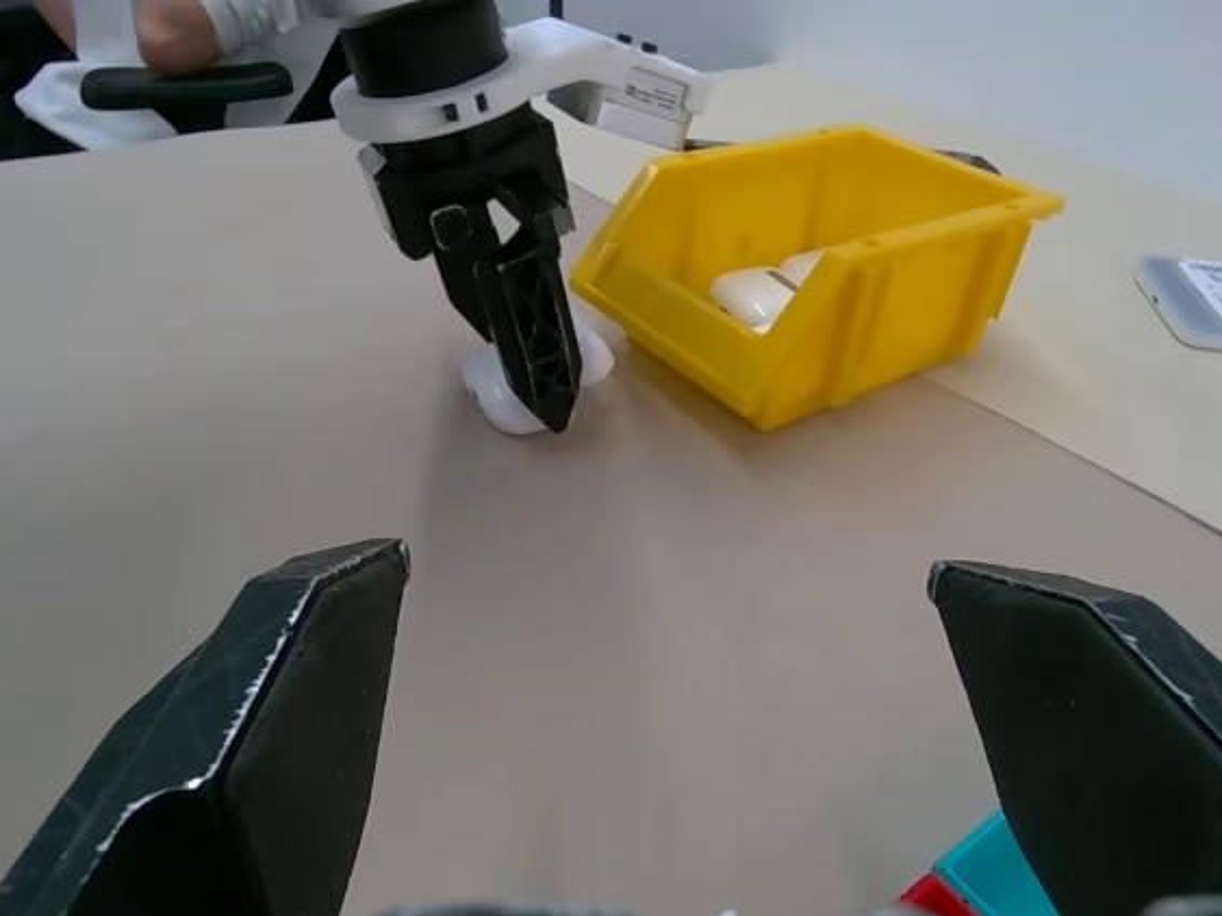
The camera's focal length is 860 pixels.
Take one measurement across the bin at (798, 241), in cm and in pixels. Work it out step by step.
Physical size ≈ 16.6 cm
Edge pixels: (669, 158), (970, 352)
Size in the image = √((970 − 669)² + (352 − 158)²) = 358 px
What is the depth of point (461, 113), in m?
0.258
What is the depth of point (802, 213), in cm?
42.9
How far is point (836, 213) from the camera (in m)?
0.434
